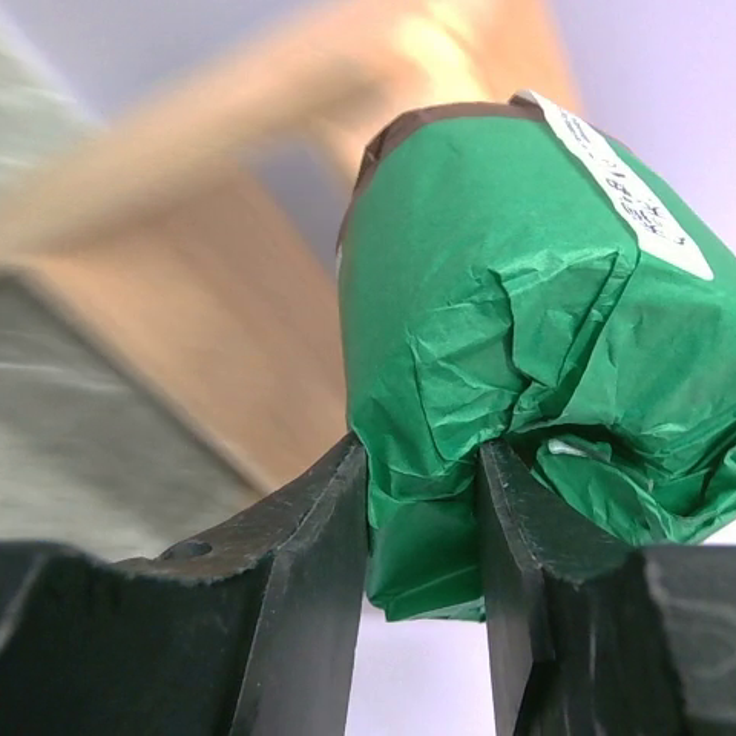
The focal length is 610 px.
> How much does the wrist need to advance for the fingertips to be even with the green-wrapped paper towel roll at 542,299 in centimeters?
0.8 centimeters
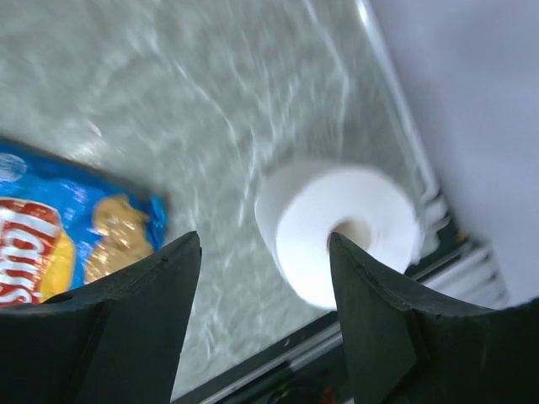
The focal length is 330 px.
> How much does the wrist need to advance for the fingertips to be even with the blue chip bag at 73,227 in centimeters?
6.9 centimeters
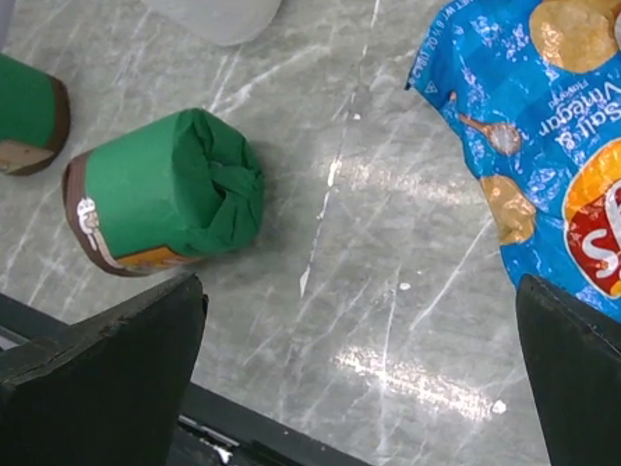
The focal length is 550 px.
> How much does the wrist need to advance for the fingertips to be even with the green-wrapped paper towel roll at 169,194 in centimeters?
17.7 centimeters
